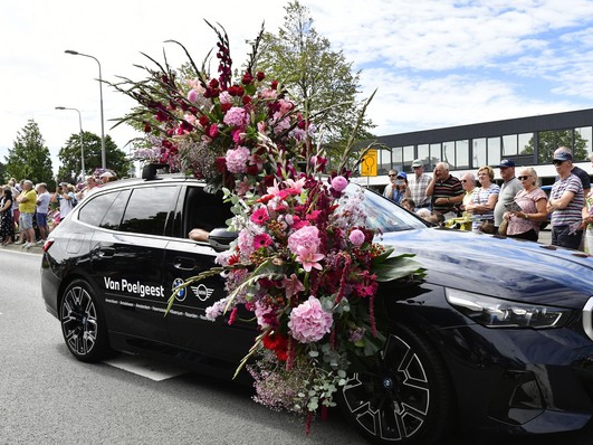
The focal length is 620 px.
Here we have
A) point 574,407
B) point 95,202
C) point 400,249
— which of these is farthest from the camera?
point 95,202

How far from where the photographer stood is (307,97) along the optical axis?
4.06 meters

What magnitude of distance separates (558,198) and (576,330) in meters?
4.56

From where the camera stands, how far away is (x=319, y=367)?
3126 mm

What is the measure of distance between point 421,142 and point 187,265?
168 feet

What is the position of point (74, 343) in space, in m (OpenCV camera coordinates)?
(-1.94, 1.06, 5.52)

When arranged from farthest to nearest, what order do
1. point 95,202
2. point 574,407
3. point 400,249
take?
point 95,202 → point 400,249 → point 574,407

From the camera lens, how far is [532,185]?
741 centimetres

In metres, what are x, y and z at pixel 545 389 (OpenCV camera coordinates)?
(1.18, 0.79, 2.89)

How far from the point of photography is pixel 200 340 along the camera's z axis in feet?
14.1

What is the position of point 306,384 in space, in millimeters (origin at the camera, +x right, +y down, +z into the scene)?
(50, 798, 3067)

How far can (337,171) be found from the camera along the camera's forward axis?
3.30 m

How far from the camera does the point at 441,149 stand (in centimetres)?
5212

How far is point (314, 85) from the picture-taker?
27400 millimetres

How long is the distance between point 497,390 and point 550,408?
26 centimetres

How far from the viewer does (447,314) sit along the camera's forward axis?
3.08m

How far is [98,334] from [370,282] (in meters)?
3.06

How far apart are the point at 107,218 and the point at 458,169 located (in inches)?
1872

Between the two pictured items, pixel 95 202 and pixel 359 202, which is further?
pixel 95 202

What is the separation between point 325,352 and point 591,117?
4478 cm

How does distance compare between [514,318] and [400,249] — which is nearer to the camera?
[514,318]

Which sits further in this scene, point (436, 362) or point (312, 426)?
point (312, 426)

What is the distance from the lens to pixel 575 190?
22.9ft
